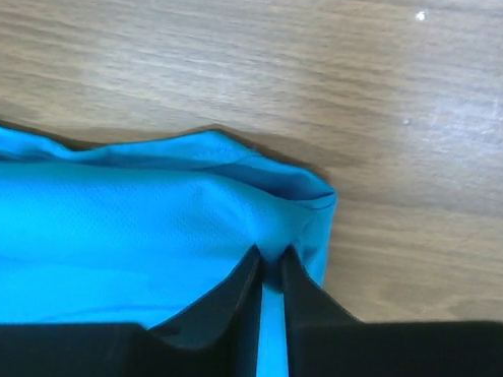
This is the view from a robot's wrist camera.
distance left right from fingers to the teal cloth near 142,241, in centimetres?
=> 5.1 centimetres left
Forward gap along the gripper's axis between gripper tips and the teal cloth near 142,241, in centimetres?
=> 0.9 centimetres
